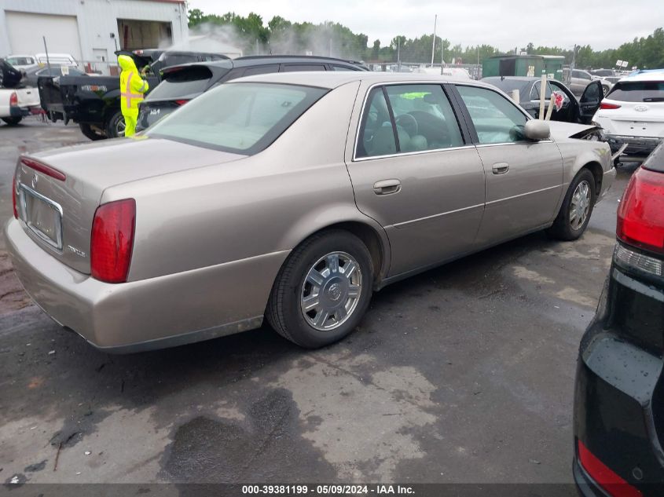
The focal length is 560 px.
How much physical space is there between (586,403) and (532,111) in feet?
30.6

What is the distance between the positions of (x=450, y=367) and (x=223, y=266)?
4.67 ft

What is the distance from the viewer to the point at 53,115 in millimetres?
11469

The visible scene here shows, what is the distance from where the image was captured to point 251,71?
675 centimetres

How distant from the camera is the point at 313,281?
10.6 ft

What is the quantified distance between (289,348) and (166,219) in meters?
1.25

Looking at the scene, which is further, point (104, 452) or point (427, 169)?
point (427, 169)

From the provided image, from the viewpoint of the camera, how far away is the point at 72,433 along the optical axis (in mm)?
2637

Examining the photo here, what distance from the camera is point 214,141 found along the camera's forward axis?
3275 millimetres

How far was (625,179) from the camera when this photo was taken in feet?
29.4

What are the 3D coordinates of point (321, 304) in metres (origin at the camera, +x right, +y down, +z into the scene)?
(-0.06, 0.33, 3.29)

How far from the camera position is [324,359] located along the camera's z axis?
3.30 meters

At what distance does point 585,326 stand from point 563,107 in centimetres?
852

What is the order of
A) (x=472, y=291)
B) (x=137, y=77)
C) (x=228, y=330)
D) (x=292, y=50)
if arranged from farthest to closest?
(x=292, y=50)
(x=137, y=77)
(x=472, y=291)
(x=228, y=330)

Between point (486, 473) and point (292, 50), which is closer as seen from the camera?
point (486, 473)

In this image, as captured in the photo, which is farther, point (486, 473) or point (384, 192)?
point (384, 192)

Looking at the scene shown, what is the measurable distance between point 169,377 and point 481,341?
189 centimetres

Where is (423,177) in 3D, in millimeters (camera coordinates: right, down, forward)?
(595, -462, 3641)

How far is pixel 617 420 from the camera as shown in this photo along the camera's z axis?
162 cm

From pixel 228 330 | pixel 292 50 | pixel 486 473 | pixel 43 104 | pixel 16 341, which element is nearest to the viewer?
pixel 486 473

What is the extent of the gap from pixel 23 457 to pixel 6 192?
5.70 meters

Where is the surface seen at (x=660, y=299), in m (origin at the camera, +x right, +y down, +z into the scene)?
(0.93, 0.15, 1.59)

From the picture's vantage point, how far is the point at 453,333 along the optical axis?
11.8 feet
